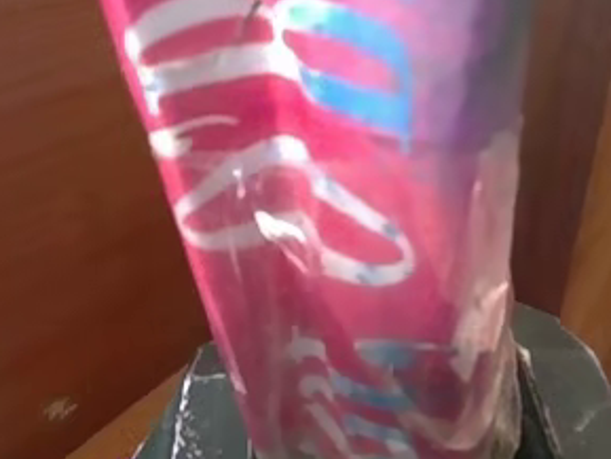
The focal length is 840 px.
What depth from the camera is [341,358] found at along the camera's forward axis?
56mm

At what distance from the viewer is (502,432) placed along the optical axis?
6.3cm

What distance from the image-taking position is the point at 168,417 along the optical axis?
2.81 inches

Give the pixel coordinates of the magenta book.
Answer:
[332,144]

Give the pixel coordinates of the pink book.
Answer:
(332, 102)

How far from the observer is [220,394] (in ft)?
0.239

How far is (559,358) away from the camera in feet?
0.250

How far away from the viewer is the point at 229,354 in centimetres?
6.0

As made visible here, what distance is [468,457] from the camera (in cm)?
6.0

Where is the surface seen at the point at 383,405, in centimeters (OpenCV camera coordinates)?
(0.5, 1.2, 5.7)

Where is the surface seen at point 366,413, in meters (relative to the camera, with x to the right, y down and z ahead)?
(0.004, 0.013, 0.057)

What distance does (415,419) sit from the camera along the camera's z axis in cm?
5.7
